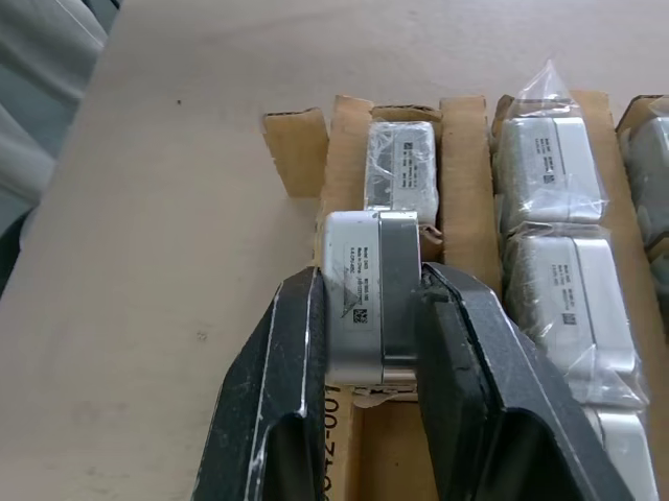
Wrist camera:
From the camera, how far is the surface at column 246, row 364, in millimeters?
~65 mm
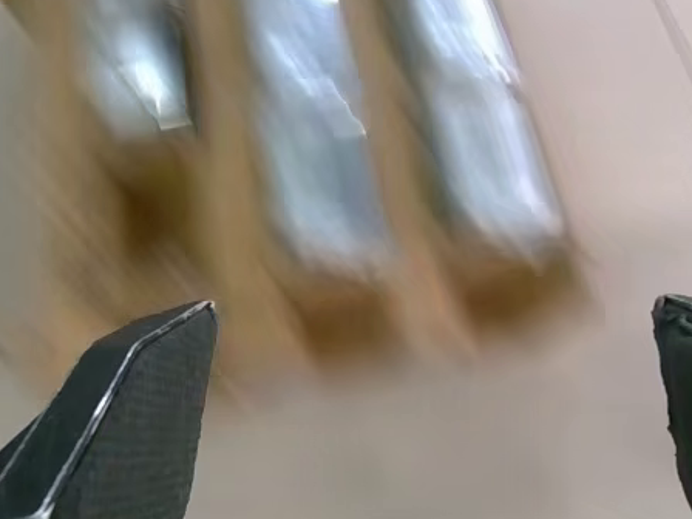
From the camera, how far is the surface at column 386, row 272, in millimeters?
~155 mm
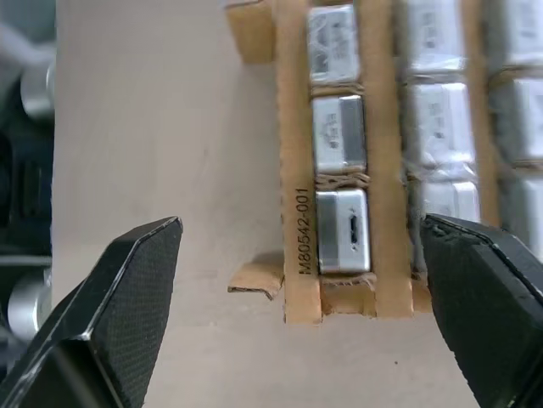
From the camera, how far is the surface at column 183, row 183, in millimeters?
~205 mm
